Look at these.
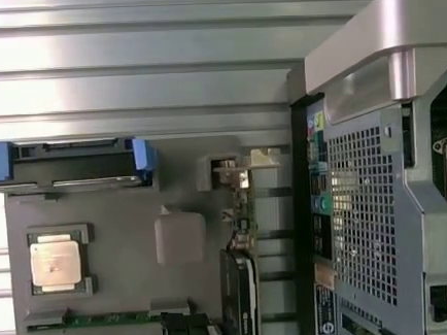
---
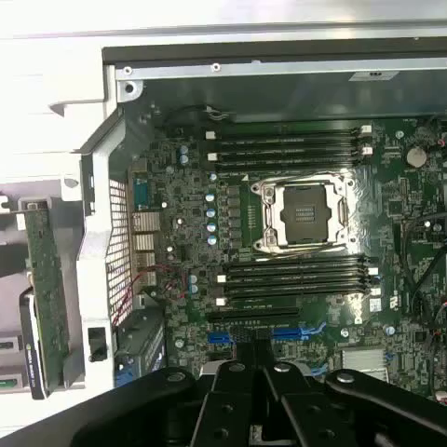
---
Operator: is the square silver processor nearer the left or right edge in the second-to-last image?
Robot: left
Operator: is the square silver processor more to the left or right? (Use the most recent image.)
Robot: right
